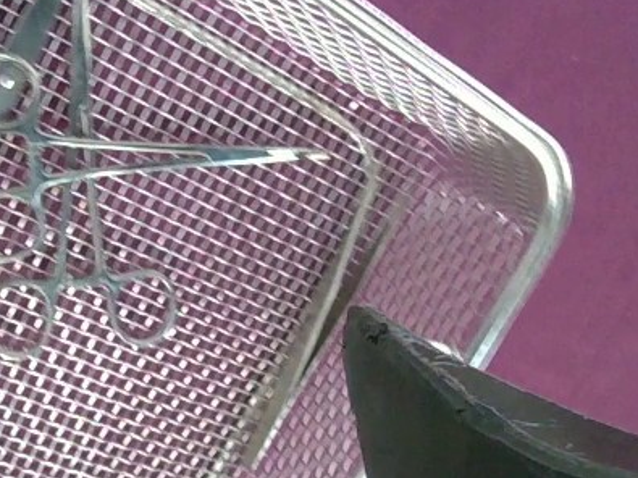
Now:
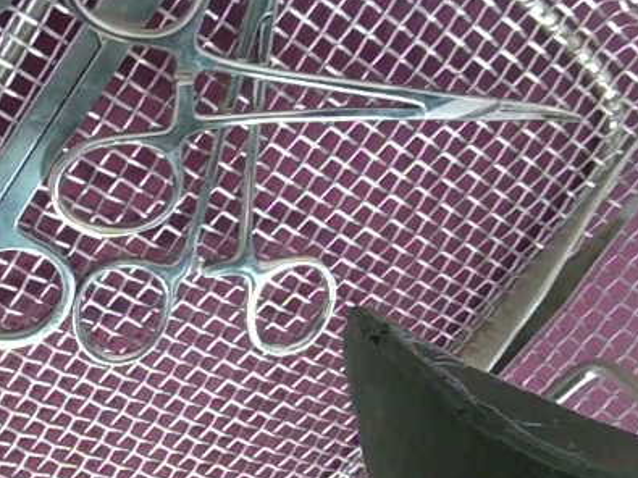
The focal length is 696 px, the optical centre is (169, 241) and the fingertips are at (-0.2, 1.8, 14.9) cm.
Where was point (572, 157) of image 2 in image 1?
[339, 184]
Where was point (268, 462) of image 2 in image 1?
[156, 440]
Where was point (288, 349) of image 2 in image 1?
[151, 343]
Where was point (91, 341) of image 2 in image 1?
[0, 344]
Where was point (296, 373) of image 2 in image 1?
[161, 363]
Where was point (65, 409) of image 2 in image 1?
out of view
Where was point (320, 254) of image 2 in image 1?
[161, 268]
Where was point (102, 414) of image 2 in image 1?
[16, 402]
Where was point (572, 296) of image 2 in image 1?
[363, 285]
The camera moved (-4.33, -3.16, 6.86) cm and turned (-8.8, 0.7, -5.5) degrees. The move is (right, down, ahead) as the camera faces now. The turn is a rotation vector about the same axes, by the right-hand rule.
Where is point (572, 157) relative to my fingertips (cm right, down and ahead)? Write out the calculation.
In image 1: (339, 184)
Lens distortion: small
With the camera's turn undone = (339, 184) rotated by (8.8, -0.7, 5.5) degrees = (344, 91)
Parallax in x = 344 - 572 = -228 px
Pixels from centre = 344 - 169 = 175 px
Depth = (focal length * move right - pixels from centre * move ahead) / parallax = (696 * (-4.33) - 175 * 6.86) / (-228) = (-3013.68 - 1200.5) / (-228) = -4214.18 / (-228) = 18.5 cm
Right of the camera = (x - centre x) * depth / focal length = (572 - 169) * 18.5 / 696 = 10.7 cm
Down from the camera = (y - centre y) * depth / focal length = (157 - 241) * 18.5 / 696 = -2.2 cm
Offset = (right, down, depth) - fingertips = (10.7, -2.2, 18.5) - (-0.2, 1.8, 14.9) = (10.9, -4.0, 3.6) cm
Between the fingers? no
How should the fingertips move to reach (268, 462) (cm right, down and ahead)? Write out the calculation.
In image 1: (156, 440)
Lens distortion: small
With the camera's turn undone = (156, 440) rotated by (8.8, -0.7, 5.5) degrees = (135, 326)
Parallax in y = 326 - 462 = -136 px
Pixels from centre = 326 - 241 = 85 px
Depth = (focal length * move down - pixels from centre * move ahead) / parallax = (696 * (-3.16) - 85 * 6.86) / (-136) = (-2199.36 - 583.1) / (-136) = -2782.46 / (-136) = 20.5 cm
Right of the camera = (x - centre x) * depth / focal length = (268 - 169) * 20.5 / 696 = 2.9 cm
Down from the camera = (y - centre y) * depth / focal length = (462 - 241) * 20.5 / 696 = 6.5 cm
Offset = (right, down, depth) - fingertips = (2.9, 6.5, 20.5) - (-0.2, 1.8, 14.9) = (3.1, 4.7, 5.6) cm
Between the fingers? no
